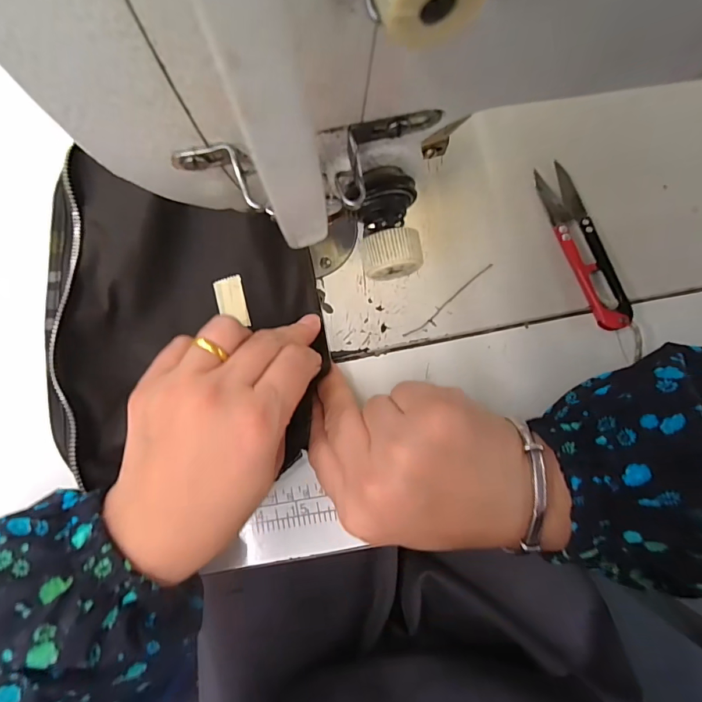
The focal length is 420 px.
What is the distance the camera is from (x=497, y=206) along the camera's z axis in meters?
0.271

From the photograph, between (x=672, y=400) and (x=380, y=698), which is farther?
(x=380, y=698)

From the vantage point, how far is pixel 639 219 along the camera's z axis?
26.8cm

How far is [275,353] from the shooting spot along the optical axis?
0.212 meters

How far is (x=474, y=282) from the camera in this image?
10.47 inches

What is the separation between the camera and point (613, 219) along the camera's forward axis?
0.272m

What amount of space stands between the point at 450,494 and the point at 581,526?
0.187ft

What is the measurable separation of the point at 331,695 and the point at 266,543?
12.8 cm

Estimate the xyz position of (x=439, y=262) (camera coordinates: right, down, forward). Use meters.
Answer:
(0.054, -0.055, 0.269)

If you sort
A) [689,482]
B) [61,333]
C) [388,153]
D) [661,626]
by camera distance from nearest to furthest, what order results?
1. [388,153]
2. [689,482]
3. [61,333]
4. [661,626]

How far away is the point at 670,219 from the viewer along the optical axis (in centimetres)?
26.6

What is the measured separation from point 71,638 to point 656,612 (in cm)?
87.8

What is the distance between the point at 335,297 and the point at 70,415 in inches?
6.61

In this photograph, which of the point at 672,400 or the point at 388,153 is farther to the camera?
the point at 672,400

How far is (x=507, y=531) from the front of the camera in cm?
19.1

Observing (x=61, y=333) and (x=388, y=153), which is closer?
(x=388, y=153)

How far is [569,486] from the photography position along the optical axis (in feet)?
0.606

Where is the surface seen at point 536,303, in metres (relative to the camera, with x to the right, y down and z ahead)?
(0.113, -0.029, 0.266)

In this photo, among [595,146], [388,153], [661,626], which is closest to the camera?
[388,153]

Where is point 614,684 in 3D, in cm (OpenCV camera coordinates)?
(22.4, 28.5, 37.4)

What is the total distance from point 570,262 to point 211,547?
25.7 cm

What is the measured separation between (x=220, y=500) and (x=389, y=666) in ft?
0.703

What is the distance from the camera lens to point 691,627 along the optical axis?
0.672m
